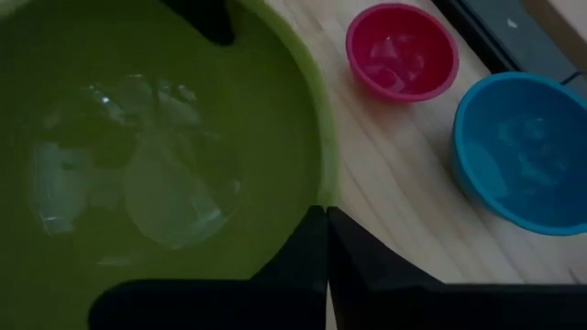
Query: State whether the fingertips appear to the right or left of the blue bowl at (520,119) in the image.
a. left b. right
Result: a.
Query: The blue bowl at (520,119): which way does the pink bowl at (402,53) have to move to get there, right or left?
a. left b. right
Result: b.
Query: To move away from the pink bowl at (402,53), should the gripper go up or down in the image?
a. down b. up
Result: a.
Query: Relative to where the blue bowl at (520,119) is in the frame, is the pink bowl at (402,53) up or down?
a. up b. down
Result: a.
